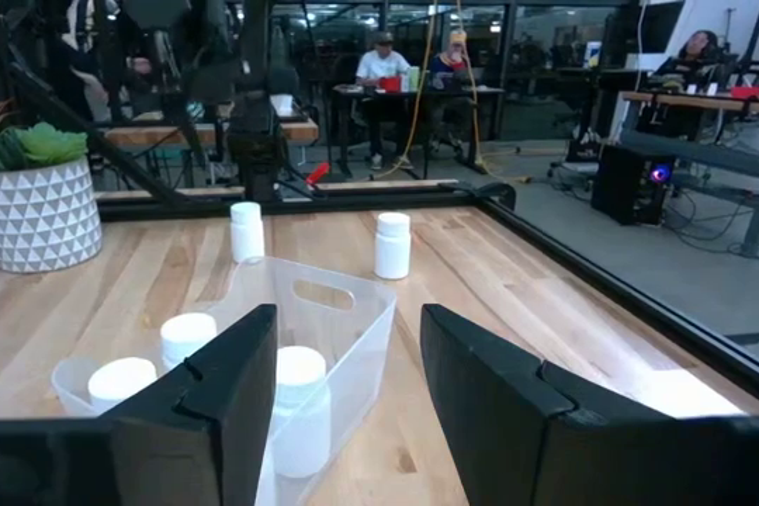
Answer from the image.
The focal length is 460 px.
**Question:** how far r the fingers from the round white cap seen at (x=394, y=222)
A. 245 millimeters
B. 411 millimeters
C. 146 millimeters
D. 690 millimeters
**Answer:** B

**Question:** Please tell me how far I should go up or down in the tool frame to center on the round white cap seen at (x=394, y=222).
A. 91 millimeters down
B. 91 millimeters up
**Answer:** A

